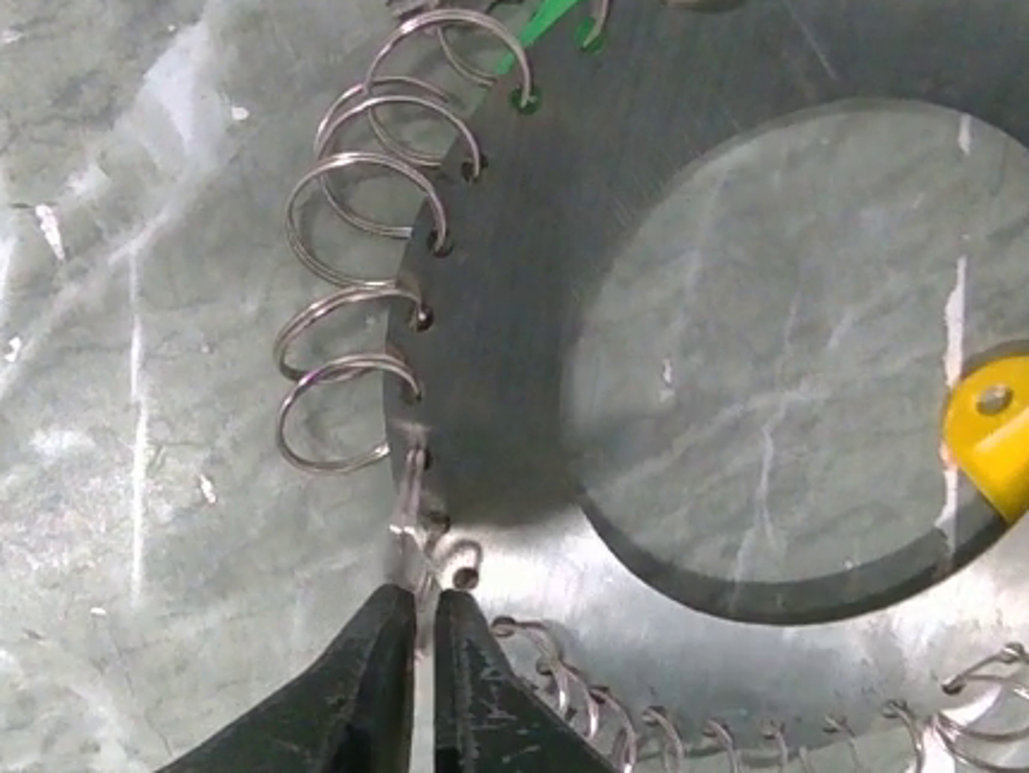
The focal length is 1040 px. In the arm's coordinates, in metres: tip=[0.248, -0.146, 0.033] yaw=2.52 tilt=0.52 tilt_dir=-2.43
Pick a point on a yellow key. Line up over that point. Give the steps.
Yellow key: pixel (1015, 403)
Going straight down, the gripper lands at: (412, 538)
Error right in the picture ≈ 0.101 m
Error up in the picture ≈ 0.021 m
Picture right, in the arm's axes = (cos(yaw), sin(yaw)) = (cos(2.52), sin(2.52)) = (-0.813, 0.582)
Picture up, in the arm's axes = (-sin(yaw), cos(yaw)) = (-0.582, -0.813)
Move = error right · picture right + error up · picture up = 0.101 · (-0.813, 0.582) + 0.021 · (-0.582, -0.813) = (-0.094, 0.042) m
Goal = tip + move = (0.248, -0.146) + (-0.094, 0.042) = (0.154, -0.104) m
Distance to move = √((-0.094)² + 0.042²) = 0.103 m
Lined up before moving (within 0.02 m)? 0.103 ≥ 0.02, so no
